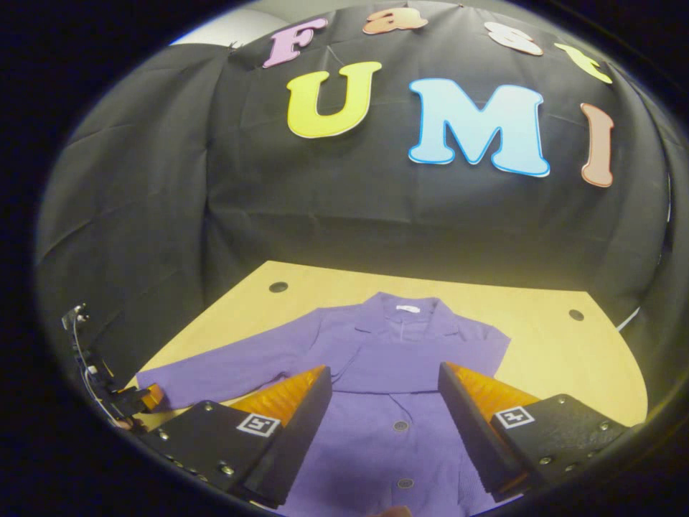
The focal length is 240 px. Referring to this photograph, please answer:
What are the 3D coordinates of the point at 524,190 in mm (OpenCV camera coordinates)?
(438, -200, 420)

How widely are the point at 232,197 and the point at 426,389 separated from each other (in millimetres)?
901

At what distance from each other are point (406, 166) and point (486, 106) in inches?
11.67

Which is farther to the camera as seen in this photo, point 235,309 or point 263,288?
point 263,288

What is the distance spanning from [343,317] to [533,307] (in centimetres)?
48.8

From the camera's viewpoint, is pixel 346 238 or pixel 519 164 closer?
pixel 519 164

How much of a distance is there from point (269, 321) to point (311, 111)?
0.653 meters

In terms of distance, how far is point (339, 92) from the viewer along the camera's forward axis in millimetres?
503

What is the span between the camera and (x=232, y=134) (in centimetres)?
70.2

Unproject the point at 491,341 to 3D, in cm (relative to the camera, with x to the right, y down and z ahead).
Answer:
(27.4, 18.1, 34.4)

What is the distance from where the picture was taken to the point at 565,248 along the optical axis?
429 millimetres

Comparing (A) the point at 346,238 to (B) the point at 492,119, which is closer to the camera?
(B) the point at 492,119

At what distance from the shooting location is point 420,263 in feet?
2.036

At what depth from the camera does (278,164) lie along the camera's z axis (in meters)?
0.668

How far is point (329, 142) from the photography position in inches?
22.84

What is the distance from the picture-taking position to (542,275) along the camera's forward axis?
0.487 m

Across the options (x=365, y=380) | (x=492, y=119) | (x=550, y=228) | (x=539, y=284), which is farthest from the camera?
(x=539, y=284)

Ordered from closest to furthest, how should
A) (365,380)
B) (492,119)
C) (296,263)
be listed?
1. (365,380)
2. (492,119)
3. (296,263)

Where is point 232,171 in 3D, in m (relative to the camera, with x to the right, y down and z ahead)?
(-0.441, -0.370, 0.750)

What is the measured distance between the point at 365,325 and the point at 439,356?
0.167m

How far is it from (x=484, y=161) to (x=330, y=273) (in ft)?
1.827

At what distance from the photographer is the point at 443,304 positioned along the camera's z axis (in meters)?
0.478

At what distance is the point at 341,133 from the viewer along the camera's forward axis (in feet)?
1.829
